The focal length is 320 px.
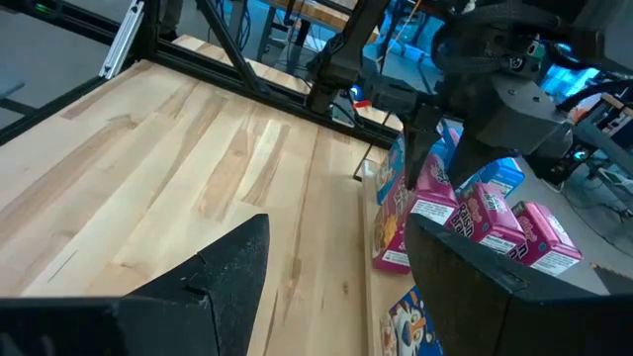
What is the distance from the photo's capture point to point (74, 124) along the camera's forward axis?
1.459 feet

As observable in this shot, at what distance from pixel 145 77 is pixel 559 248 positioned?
0.67 m

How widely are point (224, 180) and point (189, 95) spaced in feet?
0.74

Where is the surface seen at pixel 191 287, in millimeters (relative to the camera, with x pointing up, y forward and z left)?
(-21, 60, 23)

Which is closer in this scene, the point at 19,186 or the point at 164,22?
the point at 19,186

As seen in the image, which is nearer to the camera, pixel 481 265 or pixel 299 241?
pixel 481 265

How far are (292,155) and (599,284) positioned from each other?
2.48 metres

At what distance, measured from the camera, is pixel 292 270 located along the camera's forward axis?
39.5cm

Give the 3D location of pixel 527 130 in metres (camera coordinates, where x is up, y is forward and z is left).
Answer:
(0.032, 0.224, -0.150)

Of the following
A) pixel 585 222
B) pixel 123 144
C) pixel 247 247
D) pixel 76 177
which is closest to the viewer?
pixel 247 247

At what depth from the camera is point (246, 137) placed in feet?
1.85

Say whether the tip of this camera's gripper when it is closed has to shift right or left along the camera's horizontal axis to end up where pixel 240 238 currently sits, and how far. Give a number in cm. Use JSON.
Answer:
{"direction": "left", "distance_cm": 3.0}

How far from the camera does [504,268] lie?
0.07 meters

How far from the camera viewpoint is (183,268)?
68 mm

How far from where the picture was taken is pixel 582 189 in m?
3.13

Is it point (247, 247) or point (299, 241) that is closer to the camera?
point (247, 247)

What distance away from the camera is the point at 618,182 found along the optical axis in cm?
285.3

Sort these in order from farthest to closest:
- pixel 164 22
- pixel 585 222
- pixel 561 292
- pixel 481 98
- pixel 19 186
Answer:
pixel 585 222
pixel 164 22
pixel 19 186
pixel 481 98
pixel 561 292

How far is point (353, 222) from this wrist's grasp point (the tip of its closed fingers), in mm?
397

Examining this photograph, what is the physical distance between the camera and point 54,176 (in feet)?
1.23

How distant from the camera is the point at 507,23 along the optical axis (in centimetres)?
23.5

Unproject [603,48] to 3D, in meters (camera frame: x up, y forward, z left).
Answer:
(0.071, 0.179, -0.163)

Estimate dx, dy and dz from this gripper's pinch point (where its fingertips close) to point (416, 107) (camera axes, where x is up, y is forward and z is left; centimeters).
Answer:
(7.7, 16.5, -7.7)

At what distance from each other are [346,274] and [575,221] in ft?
9.83

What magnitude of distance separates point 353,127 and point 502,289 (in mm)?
645

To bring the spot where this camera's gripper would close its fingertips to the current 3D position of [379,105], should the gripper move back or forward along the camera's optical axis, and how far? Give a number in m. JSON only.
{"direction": "forward", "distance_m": 0.157}

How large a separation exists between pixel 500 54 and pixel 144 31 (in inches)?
23.85
